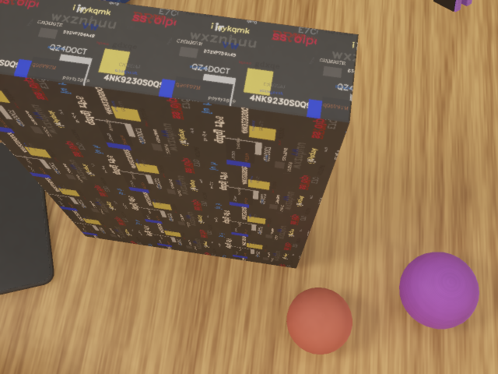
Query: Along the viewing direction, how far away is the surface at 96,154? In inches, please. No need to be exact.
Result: 14
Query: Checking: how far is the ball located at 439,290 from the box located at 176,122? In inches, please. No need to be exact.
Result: 11
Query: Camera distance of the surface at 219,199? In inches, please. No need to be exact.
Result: 16
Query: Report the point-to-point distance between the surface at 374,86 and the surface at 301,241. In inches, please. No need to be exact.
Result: 9
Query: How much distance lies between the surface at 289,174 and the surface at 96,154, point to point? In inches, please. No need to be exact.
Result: 5
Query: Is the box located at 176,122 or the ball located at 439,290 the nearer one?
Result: box
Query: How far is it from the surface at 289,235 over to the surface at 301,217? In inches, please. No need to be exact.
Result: 2
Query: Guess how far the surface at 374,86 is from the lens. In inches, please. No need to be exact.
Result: 24
